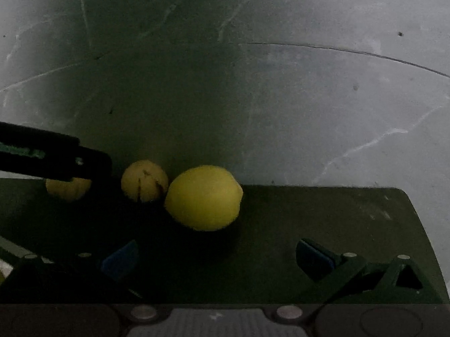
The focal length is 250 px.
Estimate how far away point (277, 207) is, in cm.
22.4
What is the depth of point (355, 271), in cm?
7.6
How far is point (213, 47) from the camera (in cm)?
16.8
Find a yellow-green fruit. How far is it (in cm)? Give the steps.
Pixel: (204, 198)
Opposite edges: (168, 190), (239, 205)
Size in pixels = √((239 - 168)² + (205 - 190)²) = 73 px
Physical size ≈ 5.7 cm
Depth = focal length × physical size / size in pixels = 250 × 5.7 / 73 = 19.5 cm
